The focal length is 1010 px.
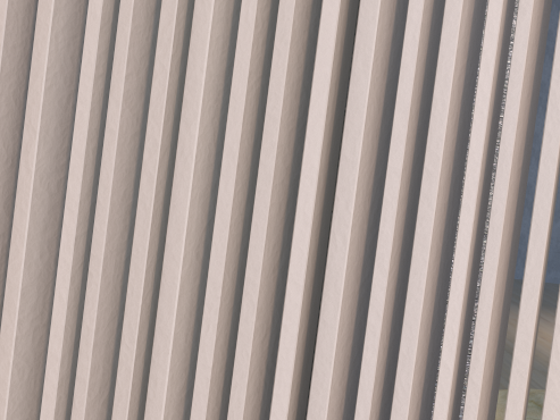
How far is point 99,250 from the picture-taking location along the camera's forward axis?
0.72 meters

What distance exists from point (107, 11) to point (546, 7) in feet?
1.08

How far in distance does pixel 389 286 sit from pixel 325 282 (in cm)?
5

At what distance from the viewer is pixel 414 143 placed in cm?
75

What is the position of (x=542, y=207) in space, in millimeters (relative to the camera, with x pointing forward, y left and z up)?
(737, -195, 2)

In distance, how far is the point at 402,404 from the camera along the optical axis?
2.44 feet

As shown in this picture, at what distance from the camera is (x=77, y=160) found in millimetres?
718

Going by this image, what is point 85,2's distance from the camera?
0.74 meters

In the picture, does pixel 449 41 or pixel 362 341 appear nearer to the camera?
pixel 449 41

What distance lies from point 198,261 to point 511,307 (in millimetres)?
7166

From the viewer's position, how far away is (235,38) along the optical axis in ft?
2.45

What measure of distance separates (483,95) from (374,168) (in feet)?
0.32

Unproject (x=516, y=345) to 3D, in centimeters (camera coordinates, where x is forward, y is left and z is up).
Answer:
(75, -18, -10)

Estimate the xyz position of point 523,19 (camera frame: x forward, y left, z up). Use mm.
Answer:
(727, -179, 140)

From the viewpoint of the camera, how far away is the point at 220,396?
75 centimetres

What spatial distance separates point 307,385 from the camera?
79 cm

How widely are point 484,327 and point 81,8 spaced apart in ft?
1.23

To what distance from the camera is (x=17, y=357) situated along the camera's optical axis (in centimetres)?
73

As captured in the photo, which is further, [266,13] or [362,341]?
[362,341]

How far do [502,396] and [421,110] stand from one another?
3.18 metres
